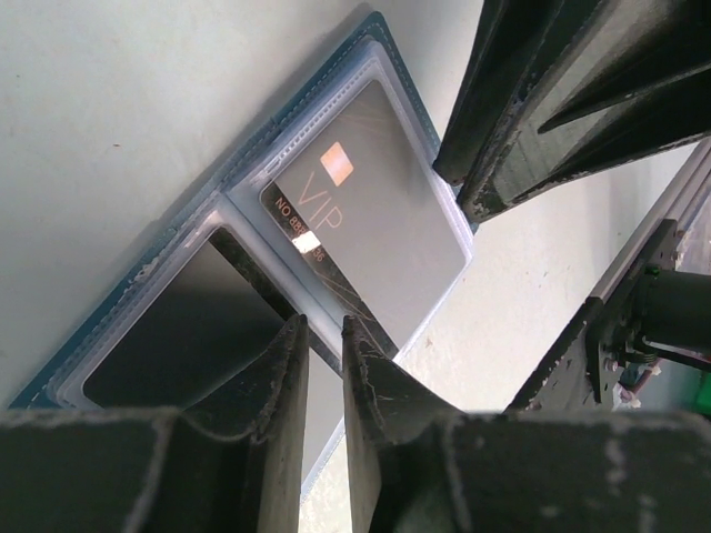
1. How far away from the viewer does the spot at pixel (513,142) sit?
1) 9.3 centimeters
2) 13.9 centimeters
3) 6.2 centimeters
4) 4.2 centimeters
2)
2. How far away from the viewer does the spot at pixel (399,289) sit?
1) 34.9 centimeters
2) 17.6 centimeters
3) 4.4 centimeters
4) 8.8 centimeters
2)
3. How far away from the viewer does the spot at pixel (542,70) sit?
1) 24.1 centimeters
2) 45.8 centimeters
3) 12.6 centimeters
3)
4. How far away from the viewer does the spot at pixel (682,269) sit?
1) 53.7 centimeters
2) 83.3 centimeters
1)
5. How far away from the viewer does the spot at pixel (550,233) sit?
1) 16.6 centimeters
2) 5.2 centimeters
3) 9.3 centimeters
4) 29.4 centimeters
4)
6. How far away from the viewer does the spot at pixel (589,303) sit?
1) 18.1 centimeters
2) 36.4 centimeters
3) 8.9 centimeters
2)
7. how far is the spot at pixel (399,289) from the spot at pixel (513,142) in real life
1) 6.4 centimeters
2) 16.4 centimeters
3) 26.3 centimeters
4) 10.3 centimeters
1)
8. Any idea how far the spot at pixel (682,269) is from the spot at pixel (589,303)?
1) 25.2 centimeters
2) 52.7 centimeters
1)
